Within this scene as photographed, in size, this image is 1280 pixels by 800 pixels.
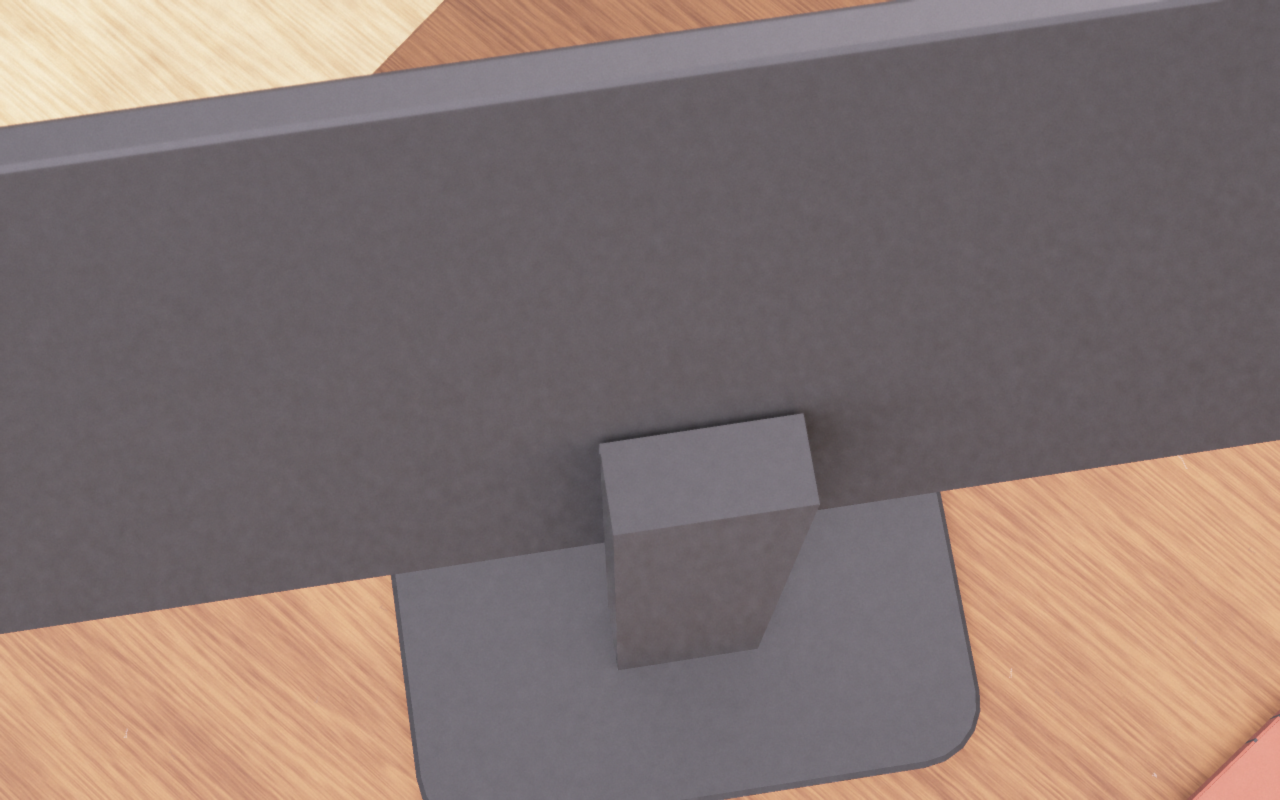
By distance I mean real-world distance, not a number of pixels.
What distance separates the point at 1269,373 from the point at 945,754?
0.25 m

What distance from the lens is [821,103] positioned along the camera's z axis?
0.35 m

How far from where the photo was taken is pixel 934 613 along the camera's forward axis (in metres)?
0.81

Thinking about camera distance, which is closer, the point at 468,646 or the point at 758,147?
the point at 758,147

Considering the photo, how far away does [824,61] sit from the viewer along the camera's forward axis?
0.33m

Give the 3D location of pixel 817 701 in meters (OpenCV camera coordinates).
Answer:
(0.069, 0.116, 0.804)

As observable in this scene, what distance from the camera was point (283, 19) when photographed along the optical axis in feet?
6.02

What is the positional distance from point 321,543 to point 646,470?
125 mm

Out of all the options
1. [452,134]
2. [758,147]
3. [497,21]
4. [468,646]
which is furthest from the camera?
[497,21]

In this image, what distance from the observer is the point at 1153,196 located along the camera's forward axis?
16.79 inches

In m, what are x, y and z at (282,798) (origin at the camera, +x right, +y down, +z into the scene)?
(-0.138, 0.154, 0.803)

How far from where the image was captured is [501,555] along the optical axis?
0.69 meters

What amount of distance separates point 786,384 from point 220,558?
0.642 ft

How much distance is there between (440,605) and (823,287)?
39.3cm

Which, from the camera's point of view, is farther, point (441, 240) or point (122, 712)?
point (122, 712)

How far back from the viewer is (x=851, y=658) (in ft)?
2.65

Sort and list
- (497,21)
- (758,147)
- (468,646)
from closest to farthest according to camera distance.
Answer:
(758,147), (468,646), (497,21)

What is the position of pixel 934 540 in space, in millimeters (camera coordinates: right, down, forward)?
(116, 55, 820)

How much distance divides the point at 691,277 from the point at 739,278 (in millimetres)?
12

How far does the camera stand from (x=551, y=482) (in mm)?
594

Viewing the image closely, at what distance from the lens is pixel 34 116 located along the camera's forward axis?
180.9 centimetres

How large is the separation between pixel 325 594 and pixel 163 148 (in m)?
0.51

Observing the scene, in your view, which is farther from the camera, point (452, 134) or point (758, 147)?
point (758, 147)
